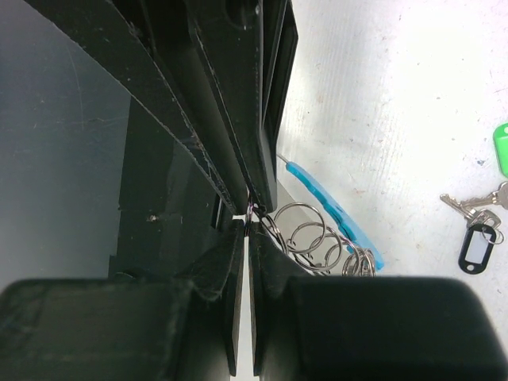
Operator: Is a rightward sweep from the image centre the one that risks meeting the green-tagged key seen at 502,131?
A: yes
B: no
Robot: A: yes
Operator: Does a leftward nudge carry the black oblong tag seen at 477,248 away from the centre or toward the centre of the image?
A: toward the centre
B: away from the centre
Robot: A: toward the centre
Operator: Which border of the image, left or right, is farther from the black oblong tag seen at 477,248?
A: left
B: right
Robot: A: left
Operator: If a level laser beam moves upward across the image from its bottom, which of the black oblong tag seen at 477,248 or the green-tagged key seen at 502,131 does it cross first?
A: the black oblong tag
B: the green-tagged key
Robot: A: the black oblong tag
